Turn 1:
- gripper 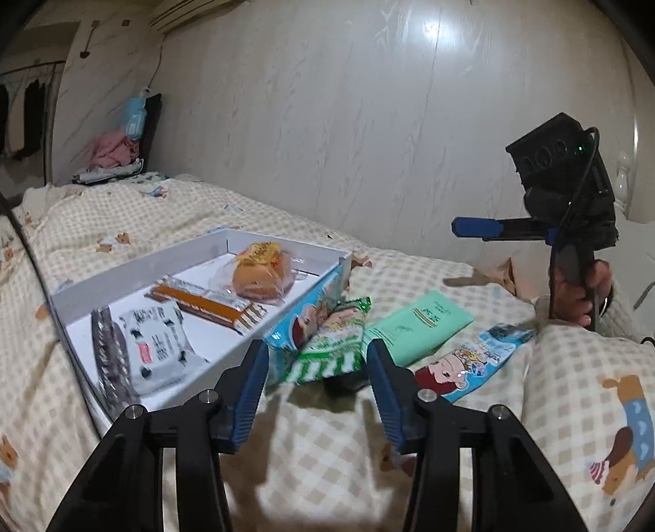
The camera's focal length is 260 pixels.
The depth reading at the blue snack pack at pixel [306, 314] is 0.176 m.
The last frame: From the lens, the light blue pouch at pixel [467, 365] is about 0.154 m away.
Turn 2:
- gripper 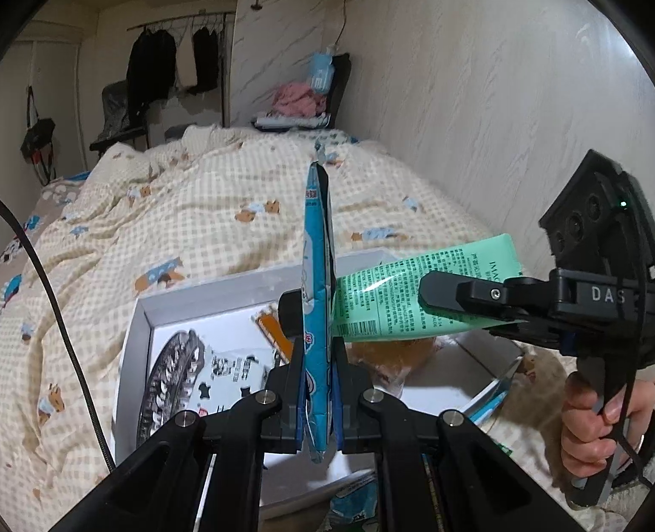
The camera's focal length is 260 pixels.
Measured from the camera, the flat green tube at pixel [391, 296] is 0.130 m away.
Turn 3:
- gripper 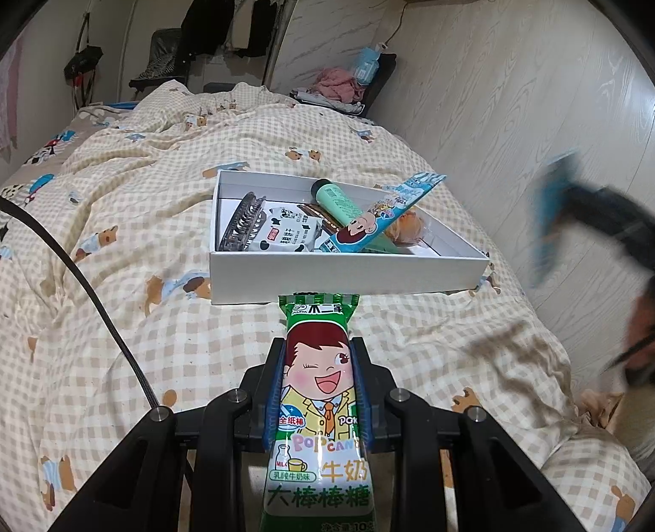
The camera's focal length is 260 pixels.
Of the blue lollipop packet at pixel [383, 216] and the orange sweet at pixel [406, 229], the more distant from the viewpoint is the orange sweet.
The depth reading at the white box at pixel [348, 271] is 0.176 m.
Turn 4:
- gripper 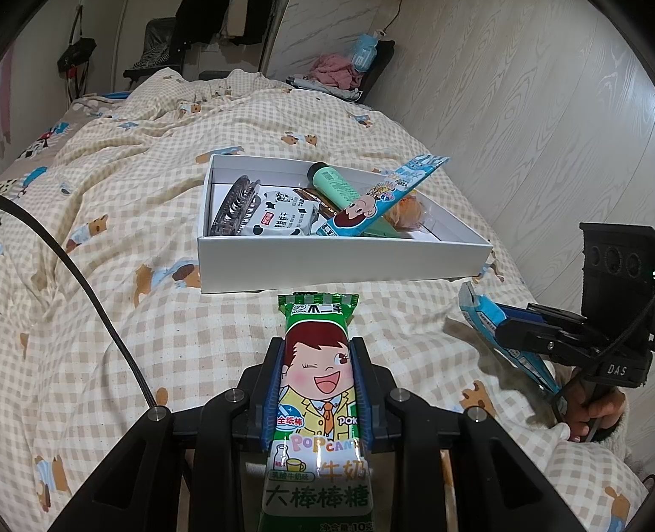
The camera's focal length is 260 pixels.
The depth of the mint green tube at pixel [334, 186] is 0.268 m.
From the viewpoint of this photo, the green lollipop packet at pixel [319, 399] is 0.089 m away.
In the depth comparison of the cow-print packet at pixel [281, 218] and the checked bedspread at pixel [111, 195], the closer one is the cow-print packet.
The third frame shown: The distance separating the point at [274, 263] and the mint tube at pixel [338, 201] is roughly 0.158 m.
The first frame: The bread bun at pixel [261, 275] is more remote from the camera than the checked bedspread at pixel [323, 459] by 0.148 m.
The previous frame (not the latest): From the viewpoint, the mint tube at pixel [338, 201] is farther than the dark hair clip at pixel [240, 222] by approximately 0.090 m.
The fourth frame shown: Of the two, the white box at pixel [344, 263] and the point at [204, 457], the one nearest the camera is the point at [204, 457].
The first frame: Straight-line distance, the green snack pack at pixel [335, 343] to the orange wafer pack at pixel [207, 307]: 0.118 m.
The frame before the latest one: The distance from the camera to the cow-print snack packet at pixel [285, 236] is 0.216 m.
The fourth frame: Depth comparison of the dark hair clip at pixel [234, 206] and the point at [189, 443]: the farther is the dark hair clip at pixel [234, 206].
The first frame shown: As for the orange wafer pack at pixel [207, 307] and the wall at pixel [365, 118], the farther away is the wall.
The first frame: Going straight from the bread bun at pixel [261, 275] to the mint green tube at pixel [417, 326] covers 0.148 m.
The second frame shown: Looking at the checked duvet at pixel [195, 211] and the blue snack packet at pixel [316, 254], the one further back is the checked duvet.
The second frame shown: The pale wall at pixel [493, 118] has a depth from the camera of 0.590 m.
